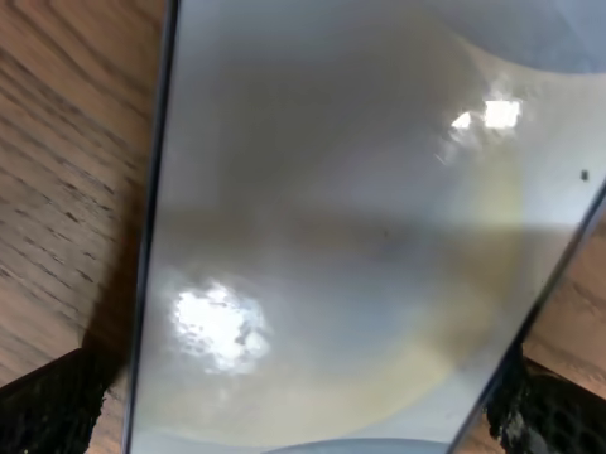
[INFO] pixel (458, 220) distance from viewpoint: 8 centimeters
[INFO] pixel (513, 390) depth estimate: 9 centimeters
[INFO] depth reading for pixel (547, 63): 7 centimeters
[INFO] camera depth of pixel (56, 82): 7 centimeters
[INFO] pixel (540, 221) depth (from camera): 8 centimeters
